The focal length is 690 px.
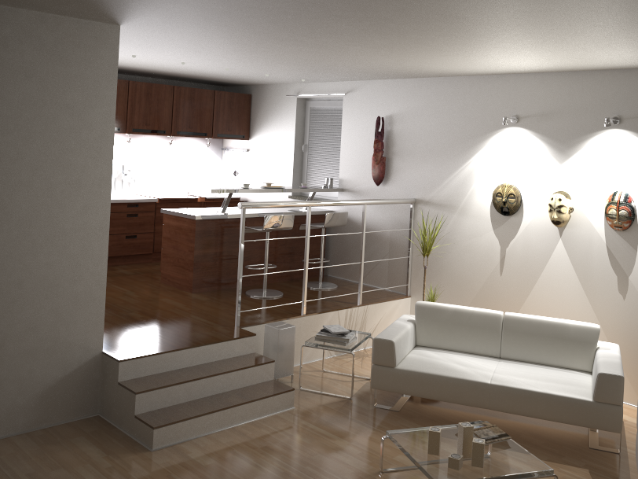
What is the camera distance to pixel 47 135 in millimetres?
4615

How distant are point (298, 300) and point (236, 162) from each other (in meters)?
3.22

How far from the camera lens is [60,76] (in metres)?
4.60

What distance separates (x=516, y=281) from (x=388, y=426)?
2.15 metres

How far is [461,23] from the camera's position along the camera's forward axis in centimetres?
405

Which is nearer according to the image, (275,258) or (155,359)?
(155,359)

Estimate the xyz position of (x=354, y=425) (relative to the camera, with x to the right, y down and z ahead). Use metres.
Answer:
(0.26, 1.33, 5.23)

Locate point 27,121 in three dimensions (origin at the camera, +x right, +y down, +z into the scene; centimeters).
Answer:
(-192, -78, 451)

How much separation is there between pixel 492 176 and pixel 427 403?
2287mm

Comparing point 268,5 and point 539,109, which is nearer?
point 268,5

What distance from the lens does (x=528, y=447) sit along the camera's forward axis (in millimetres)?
4996

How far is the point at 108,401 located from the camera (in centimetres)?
511

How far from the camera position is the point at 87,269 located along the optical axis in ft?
16.3

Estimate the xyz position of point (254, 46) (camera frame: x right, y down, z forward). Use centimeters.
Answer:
(-53, -158, 553)

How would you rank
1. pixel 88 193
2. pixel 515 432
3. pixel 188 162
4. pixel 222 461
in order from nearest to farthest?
pixel 222 461
pixel 88 193
pixel 515 432
pixel 188 162

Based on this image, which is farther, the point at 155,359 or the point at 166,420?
the point at 155,359

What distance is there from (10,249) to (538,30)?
144 inches

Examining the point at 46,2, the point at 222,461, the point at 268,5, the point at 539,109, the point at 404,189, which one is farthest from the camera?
the point at 404,189

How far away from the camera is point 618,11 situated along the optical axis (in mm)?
3467

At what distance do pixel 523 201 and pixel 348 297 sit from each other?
206 cm

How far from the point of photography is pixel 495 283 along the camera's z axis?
22.2ft

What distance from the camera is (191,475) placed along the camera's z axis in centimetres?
437

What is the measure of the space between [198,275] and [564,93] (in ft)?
13.1
